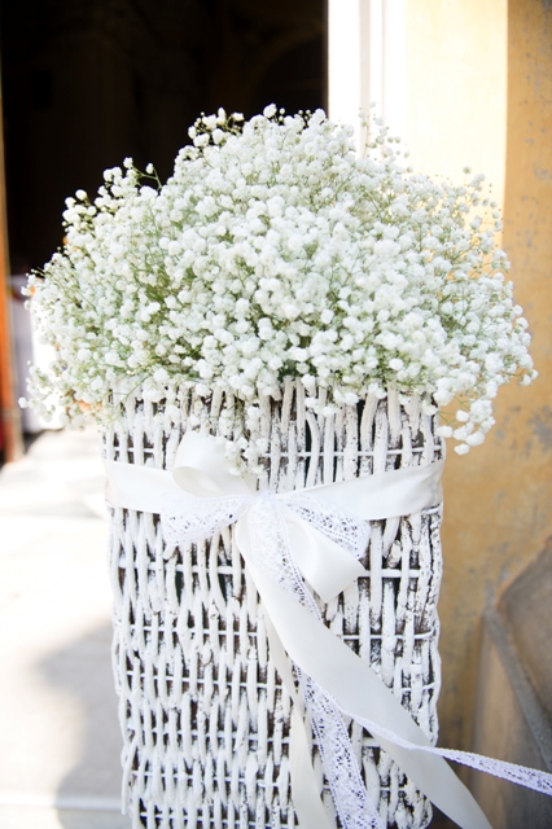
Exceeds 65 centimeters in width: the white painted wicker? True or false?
False.

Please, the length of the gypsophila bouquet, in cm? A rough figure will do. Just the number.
41

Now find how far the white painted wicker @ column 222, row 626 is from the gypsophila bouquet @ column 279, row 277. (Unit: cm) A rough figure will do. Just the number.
33

